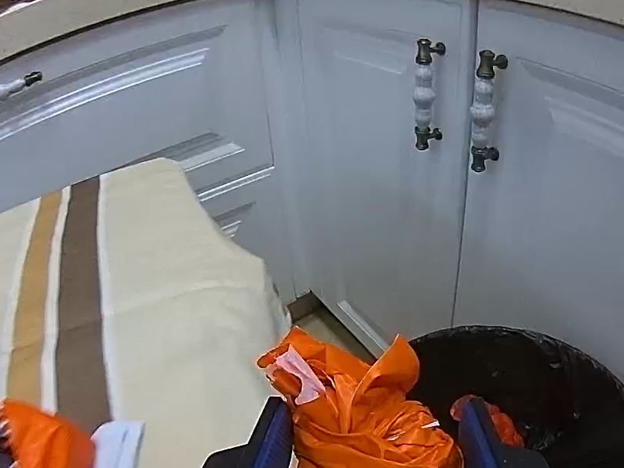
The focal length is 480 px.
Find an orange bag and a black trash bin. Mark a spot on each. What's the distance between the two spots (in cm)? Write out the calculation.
Orange bag: pixel (377, 465), depth ≈ 10.0 cm
Black trash bin: pixel (571, 413), depth ≈ 44.4 cm
Gap across the image ≈ 21.2 cm
Depth gap = 44.4 - 10.0 = 34.4 cm
Straight-line distance = sqrt(gap across the image^2 + depth gap^2) = sqrt(21.2^2 + 34.4^2) = 40.4 cm
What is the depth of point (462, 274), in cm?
56.8
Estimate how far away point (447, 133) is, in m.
0.48
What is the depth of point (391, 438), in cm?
10.7
